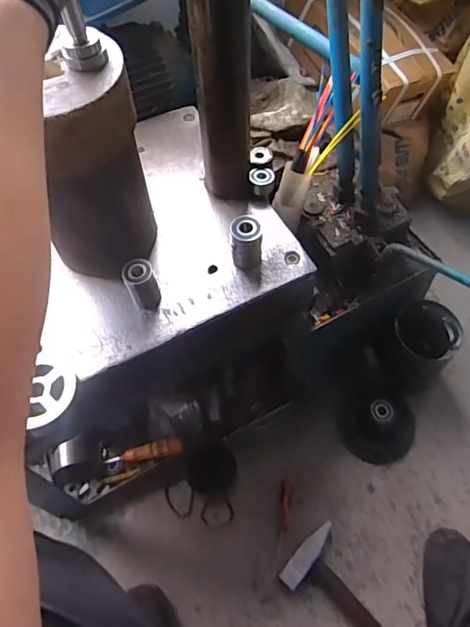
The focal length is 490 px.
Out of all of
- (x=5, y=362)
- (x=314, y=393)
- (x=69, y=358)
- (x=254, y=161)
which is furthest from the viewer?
(x=314, y=393)

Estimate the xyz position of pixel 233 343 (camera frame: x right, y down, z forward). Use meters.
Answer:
(-0.002, 0.050, 0.974)

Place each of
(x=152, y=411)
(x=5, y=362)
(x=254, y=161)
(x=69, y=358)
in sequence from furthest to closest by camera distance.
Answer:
(x=152, y=411) → (x=254, y=161) → (x=69, y=358) → (x=5, y=362)

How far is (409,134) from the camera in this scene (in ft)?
3.676

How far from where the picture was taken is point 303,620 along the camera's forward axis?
0.857 metres

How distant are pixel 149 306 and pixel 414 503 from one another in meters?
0.633

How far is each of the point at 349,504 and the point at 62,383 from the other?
611mm

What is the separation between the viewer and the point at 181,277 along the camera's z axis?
62.9cm

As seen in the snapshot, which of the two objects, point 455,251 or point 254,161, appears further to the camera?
point 455,251

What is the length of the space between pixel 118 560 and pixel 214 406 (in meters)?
0.294

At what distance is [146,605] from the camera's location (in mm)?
847

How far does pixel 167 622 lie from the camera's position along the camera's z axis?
0.852 m

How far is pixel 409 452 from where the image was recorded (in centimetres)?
96.4

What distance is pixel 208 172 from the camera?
2.154 ft

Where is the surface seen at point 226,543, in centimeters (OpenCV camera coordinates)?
(-1.3, 37.7, 89.2)

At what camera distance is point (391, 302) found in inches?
34.90

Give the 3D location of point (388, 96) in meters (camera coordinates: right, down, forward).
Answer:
(0.331, -0.472, 0.993)

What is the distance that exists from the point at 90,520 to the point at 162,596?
0.173 metres

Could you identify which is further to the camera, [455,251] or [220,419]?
[455,251]

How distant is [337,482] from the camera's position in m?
0.945

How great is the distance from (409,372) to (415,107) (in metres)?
0.603

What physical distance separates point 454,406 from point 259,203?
0.605 meters

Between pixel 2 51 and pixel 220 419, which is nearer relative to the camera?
pixel 2 51
